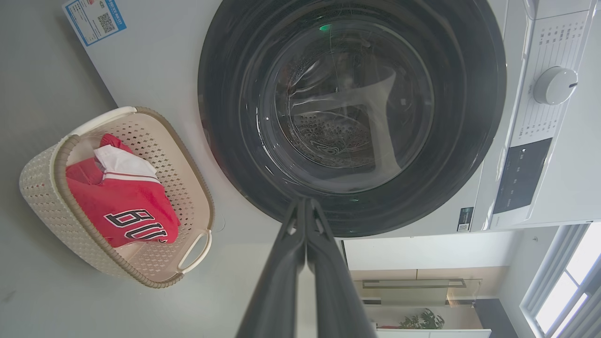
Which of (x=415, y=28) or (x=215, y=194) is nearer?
(x=415, y=28)

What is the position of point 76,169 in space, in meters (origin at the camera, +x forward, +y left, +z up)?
(0.336, 0.340, -0.005)

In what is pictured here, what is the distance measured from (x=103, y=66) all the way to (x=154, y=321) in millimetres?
509

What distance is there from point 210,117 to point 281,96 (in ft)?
0.440

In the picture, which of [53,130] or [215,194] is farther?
[215,194]

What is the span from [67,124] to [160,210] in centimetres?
21.7

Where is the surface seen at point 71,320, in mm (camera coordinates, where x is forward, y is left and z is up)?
(329, 352, -237)

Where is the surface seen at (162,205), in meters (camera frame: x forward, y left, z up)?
(0.373, 0.226, -0.065)

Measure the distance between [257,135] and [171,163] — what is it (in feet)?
0.612

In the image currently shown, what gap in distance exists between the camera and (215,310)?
2.249 ft

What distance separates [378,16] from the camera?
0.315 meters

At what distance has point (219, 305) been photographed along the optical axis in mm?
707

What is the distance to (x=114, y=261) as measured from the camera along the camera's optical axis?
285 millimetres

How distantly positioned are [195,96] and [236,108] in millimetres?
82

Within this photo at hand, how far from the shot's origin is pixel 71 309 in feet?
1.085

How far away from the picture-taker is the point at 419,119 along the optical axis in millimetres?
384

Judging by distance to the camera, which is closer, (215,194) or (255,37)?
(255,37)

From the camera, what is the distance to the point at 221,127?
38.4 centimetres

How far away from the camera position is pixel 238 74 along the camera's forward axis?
1.167ft

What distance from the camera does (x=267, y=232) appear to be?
546 millimetres

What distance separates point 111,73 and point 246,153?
0.273 meters
